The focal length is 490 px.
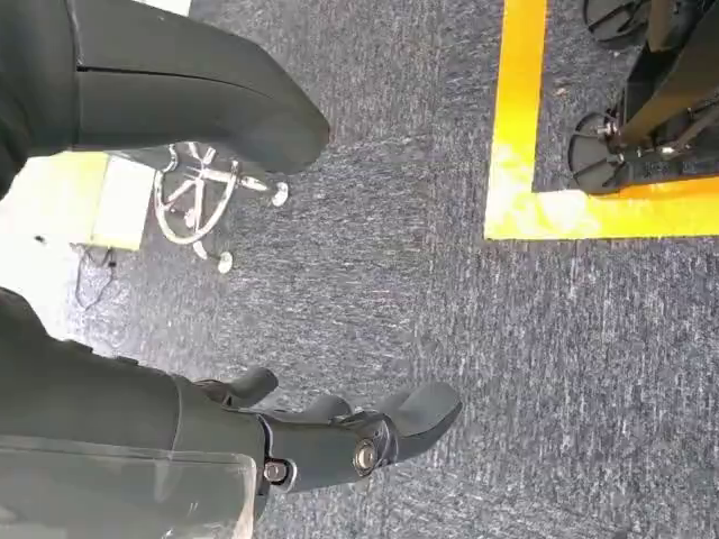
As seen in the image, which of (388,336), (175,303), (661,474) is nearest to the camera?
(661,474)

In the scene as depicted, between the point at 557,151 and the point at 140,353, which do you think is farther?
the point at 140,353

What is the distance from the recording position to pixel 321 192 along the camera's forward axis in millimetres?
856

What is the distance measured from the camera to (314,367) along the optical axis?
0.799m

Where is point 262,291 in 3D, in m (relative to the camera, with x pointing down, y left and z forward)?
(0.042, 0.184, 0.907)

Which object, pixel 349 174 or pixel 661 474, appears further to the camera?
pixel 349 174

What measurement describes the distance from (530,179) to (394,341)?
0.287 m

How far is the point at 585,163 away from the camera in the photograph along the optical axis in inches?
22.17

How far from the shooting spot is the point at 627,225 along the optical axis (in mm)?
546

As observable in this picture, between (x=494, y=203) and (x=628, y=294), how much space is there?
0.641 ft

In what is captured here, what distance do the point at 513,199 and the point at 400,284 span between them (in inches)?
7.81

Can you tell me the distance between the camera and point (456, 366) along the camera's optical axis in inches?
25.49

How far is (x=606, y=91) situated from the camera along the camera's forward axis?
1.915 feet

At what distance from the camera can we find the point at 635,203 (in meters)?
0.545

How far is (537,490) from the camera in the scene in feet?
1.839

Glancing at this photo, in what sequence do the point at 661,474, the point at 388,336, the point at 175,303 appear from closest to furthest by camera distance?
the point at 661,474 < the point at 388,336 < the point at 175,303

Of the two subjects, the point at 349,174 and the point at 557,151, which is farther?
the point at 349,174

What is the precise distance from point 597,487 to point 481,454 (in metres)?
0.130

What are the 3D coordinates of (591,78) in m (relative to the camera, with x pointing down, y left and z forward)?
(-0.228, -0.275, 0.595)

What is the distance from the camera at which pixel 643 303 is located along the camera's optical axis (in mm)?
525

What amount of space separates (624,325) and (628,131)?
0.661 feet

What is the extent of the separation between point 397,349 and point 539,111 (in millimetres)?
369

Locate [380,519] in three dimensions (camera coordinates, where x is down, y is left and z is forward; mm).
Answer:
(350, -28, 677)
